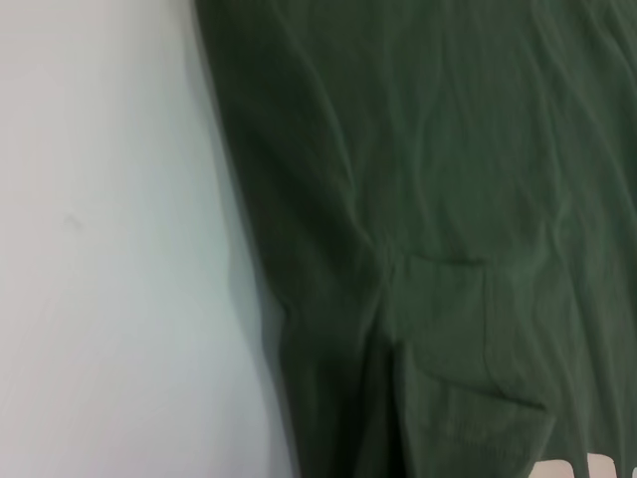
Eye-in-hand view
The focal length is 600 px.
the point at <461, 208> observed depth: 26.8 centimetres
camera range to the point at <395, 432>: 19.3 centimetres
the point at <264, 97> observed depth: 20.2 centimetres
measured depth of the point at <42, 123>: 16.1 centimetres
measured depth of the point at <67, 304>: 15.3 centimetres
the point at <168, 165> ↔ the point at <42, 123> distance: 3.6 centimetres
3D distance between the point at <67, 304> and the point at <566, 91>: 32.3 centimetres
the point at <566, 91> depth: 36.9 centimetres
